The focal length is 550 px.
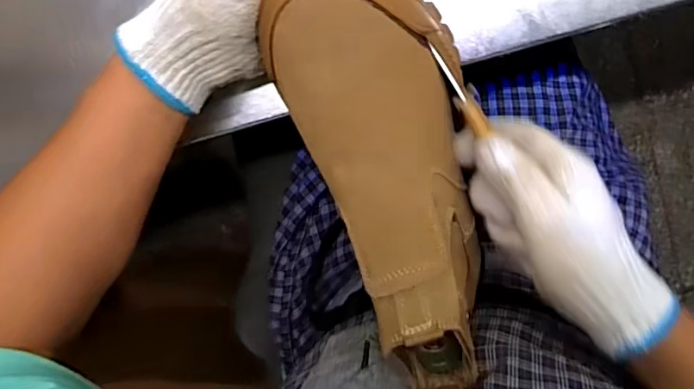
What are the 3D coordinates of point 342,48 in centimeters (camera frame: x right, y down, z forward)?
(-0.2, -8.5, 31.1)

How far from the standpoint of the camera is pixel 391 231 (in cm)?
32.4

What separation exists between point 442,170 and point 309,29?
124 mm

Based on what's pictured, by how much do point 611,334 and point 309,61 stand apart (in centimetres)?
23.8

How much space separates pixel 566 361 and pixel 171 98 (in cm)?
30.5

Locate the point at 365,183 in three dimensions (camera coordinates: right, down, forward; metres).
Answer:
(0.012, -0.008, 0.328)

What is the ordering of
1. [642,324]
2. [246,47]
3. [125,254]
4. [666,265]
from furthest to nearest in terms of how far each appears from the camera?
[666,265], [125,254], [246,47], [642,324]

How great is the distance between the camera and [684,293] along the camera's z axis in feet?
3.637

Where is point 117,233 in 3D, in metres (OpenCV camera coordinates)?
(-0.147, 0.024, 0.373)

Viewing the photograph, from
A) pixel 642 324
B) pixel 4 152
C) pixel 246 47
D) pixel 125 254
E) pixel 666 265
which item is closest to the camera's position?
pixel 642 324

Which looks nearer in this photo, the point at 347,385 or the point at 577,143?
the point at 347,385

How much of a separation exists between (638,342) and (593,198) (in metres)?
0.085

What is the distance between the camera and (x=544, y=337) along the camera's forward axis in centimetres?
38.5

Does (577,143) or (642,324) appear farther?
(577,143)

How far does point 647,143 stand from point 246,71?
3.140 feet

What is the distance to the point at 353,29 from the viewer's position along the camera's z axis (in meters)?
0.307

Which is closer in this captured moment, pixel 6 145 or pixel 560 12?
pixel 560 12

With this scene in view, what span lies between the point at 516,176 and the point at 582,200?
4.1cm

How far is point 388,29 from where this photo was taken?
12.07 inches

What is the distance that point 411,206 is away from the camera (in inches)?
12.85

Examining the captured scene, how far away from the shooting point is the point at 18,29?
0.432m

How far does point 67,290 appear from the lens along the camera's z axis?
1.178 ft

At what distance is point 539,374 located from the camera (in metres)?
0.346
